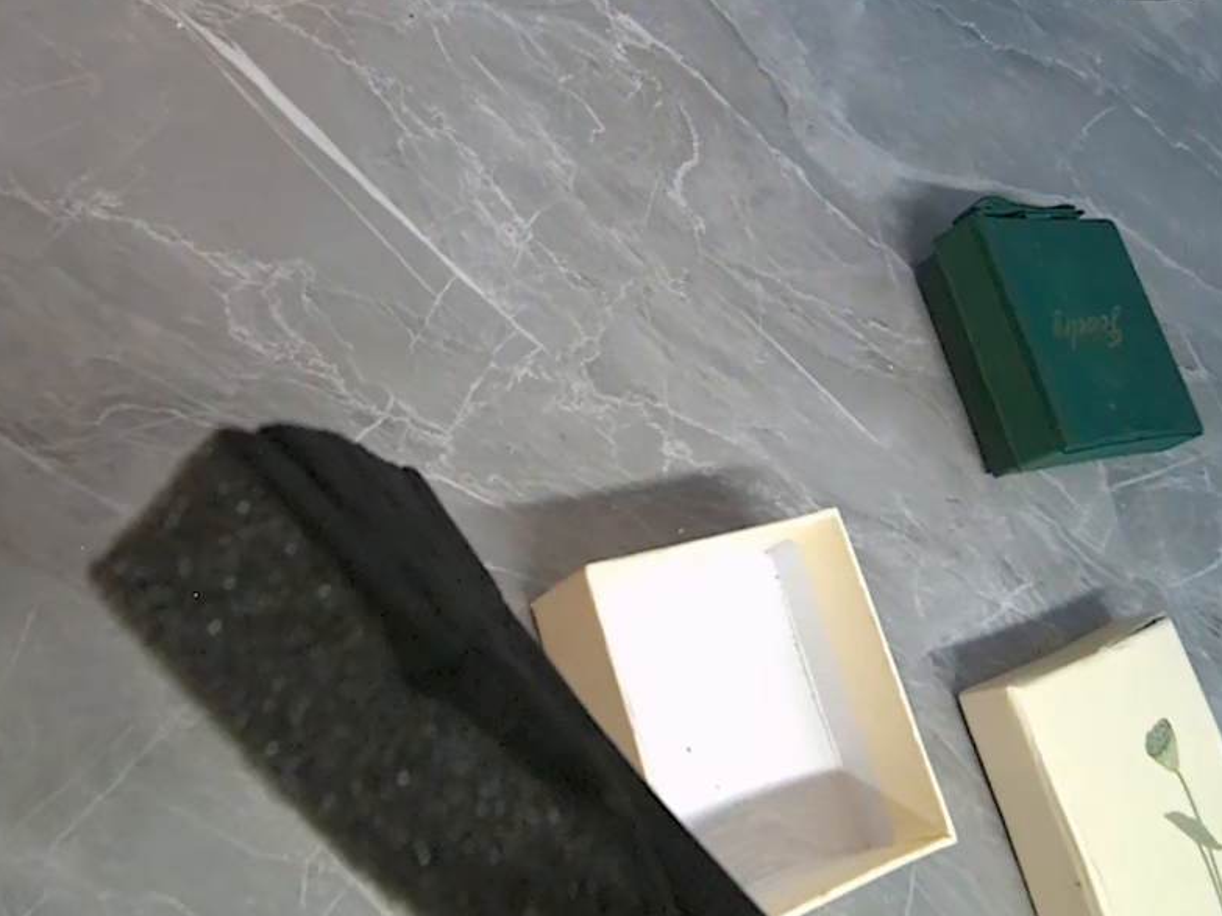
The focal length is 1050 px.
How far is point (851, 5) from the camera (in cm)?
45.9
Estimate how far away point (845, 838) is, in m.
0.289
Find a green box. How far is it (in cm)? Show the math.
Location: (1062, 364)
Endpoints: (1002, 198), (1098, 457)
Apparent size = sqrt((1098 - 1002)**2 + (457 - 198)**2) = 276 px
True size ~ 9.6 cm
Distance from the camera = focal length * true size / apparent size = 1050 * 9.6 / 276 = 36.5 cm
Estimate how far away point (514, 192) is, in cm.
33.1
